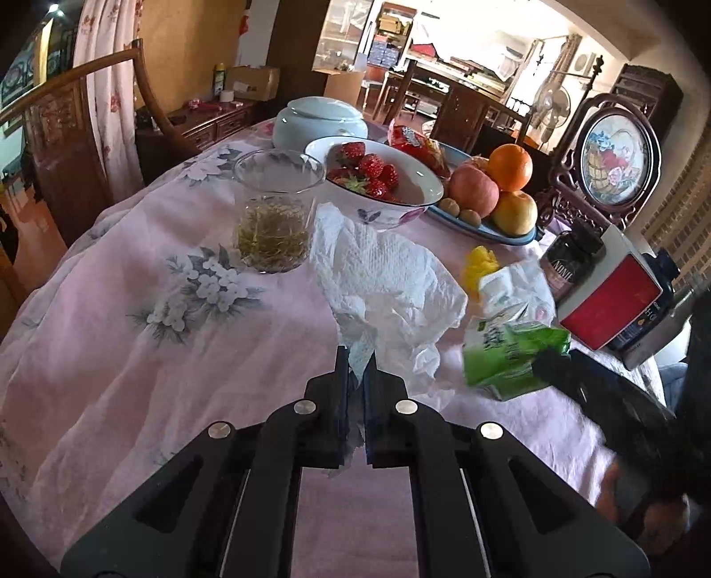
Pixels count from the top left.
Point to a dark jar, then give the depth in cm.
=> [569, 263], 26.6 cm
Along the viewing direction, how far away is the yellow wrapper at [479, 265]? [cm] Digits only.
=> 26.0
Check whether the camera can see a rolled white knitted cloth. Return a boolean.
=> False
Locate the crumpled white paper towel and estimate the distance from the camera (cm).
=> [392, 285], 12.0 cm
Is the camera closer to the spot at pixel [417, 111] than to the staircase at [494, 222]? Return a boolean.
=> No staircase visible.
Point to a pink floral tablecloth.
=> [156, 355]
Is the spot at pixel [440, 367] more distant from the camera than 30 cm? Return a boolean.
=> False
